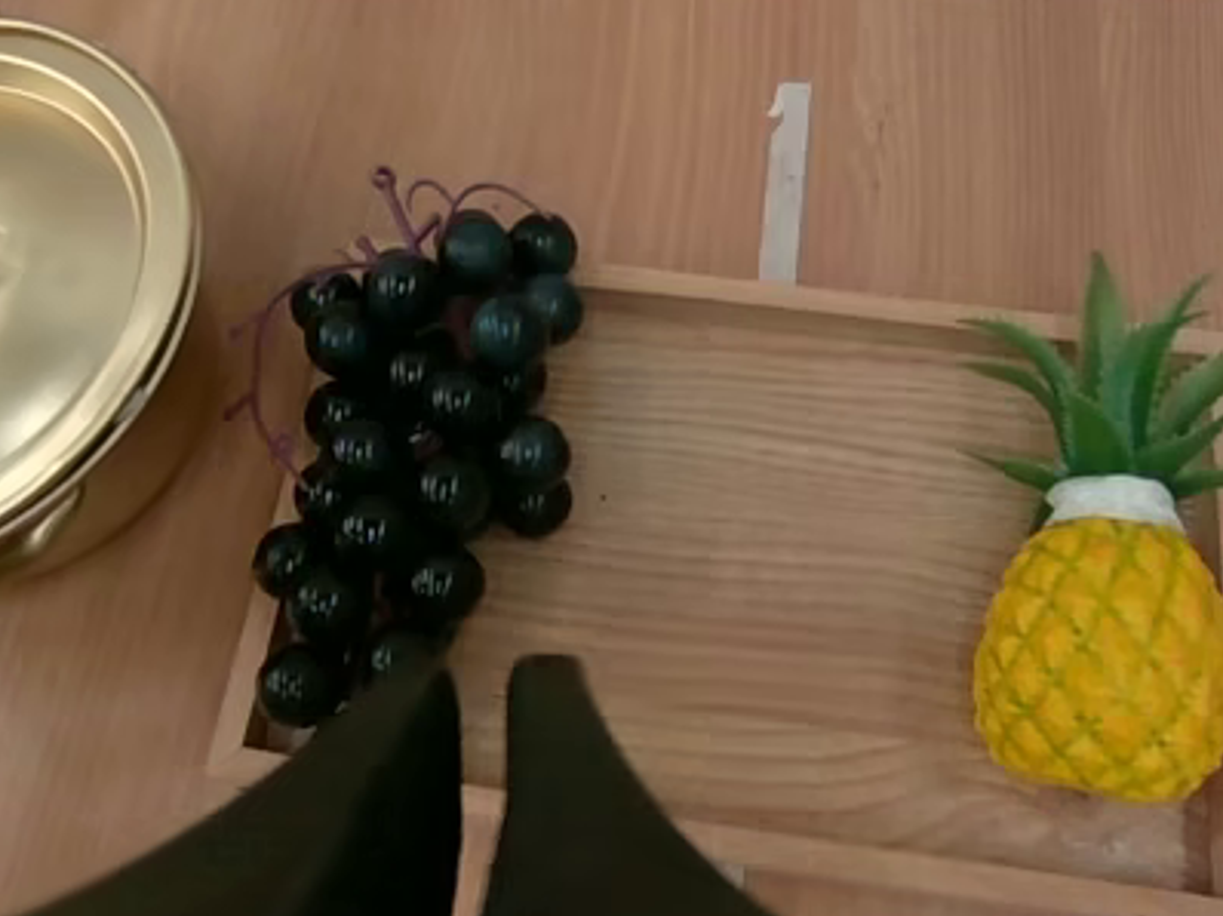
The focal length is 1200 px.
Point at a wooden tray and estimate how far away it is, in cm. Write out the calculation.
Pixel: (772, 573)
Endpoints: (848, 880), (935, 306)
Apparent size = √((935 − 848)² + (880 − 306)²) = 581 px
Physical size ≈ 15.8 cm
Distance from the camera = focal length × physical size / apparent size = 1200 × 15.8 / 581 = 32.6 cm
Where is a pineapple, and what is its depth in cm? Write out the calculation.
Pixel: (1107, 647)
Endpoints: (1096, 791), (1129, 328)
Apparent size = √((1129 − 1096)² + (791 − 328)²) = 464 px
Physical size ≈ 11.0 cm
Distance from the camera = focal length × physical size / apparent size = 1200 × 11.0 / 464 = 28.4 cm
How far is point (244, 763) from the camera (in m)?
0.304
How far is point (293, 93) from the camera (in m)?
0.423
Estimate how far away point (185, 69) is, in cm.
43.0
